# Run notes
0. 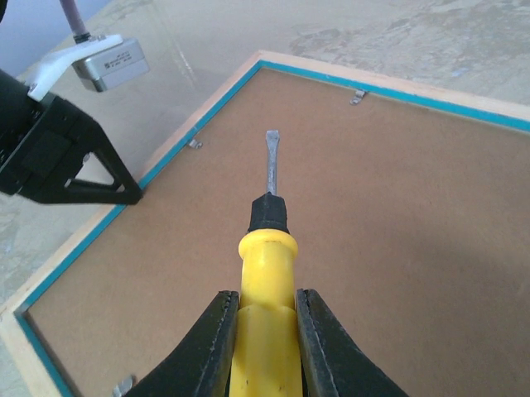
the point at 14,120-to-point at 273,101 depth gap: 11.9 cm
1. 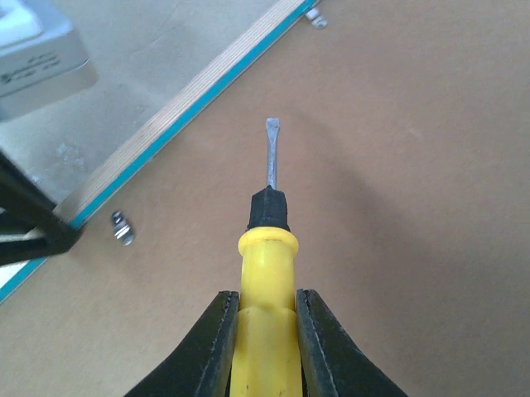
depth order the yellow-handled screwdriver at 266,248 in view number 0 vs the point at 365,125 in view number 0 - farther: the point at 365,125 in view number 0
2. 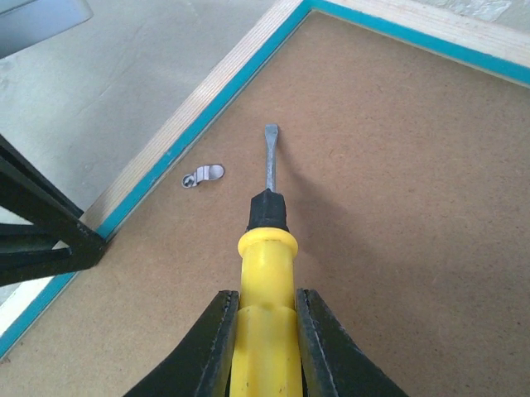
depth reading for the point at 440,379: 9.9 cm
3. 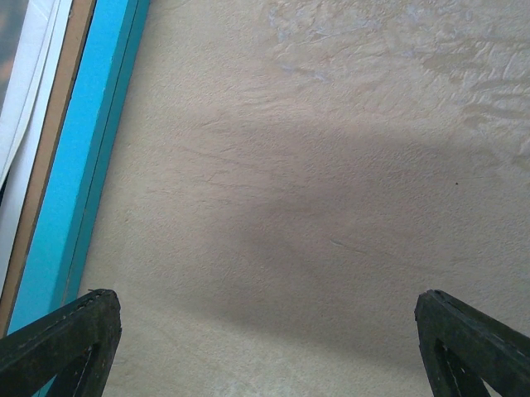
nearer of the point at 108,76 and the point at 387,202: the point at 387,202
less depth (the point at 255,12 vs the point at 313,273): the point at 313,273
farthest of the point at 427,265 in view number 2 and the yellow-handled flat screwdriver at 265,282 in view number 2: the point at 427,265 in view number 2
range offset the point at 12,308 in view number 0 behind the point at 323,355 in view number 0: 19.3 cm
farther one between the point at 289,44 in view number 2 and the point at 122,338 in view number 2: the point at 289,44 in view number 2
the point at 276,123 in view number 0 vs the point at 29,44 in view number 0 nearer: the point at 276,123 in view number 0
